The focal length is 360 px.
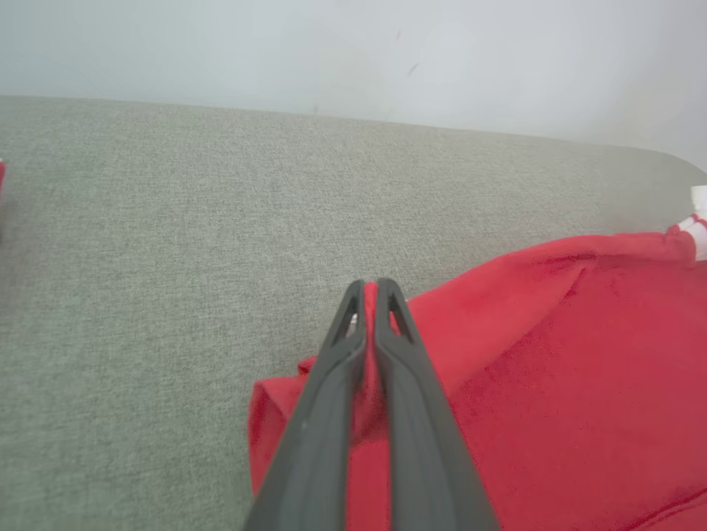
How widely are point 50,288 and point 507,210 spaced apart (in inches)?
11.51

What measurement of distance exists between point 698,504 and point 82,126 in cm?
41.4

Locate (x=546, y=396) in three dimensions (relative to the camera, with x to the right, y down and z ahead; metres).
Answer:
(0.101, 0.068, 0.180)

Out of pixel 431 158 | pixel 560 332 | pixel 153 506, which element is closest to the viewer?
pixel 153 506

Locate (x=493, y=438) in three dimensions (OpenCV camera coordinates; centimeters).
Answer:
(6.4, 8.0, 15.9)

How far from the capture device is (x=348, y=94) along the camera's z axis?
1.581 feet

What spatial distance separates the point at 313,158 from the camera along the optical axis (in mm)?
269

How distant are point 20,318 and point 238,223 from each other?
10.4cm

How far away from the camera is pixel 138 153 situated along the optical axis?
22.9cm

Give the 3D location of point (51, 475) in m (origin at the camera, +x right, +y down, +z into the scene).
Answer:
(-0.102, 0.071, 0.116)

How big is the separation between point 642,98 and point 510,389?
28.35 inches

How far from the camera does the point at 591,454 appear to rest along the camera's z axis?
0.164 m

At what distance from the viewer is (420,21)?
1.434 ft

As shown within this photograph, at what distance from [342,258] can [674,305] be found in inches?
9.78

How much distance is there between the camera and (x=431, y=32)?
0.450m

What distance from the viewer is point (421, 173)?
0.959 feet

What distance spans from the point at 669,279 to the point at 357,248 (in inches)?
9.96

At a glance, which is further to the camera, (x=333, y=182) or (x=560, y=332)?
(x=333, y=182)

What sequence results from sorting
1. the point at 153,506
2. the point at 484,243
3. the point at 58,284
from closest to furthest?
1. the point at 153,506
2. the point at 58,284
3. the point at 484,243

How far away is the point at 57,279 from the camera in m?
0.160

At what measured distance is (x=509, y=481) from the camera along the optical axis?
0.148 meters

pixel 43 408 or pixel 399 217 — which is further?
pixel 399 217

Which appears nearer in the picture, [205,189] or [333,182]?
[205,189]
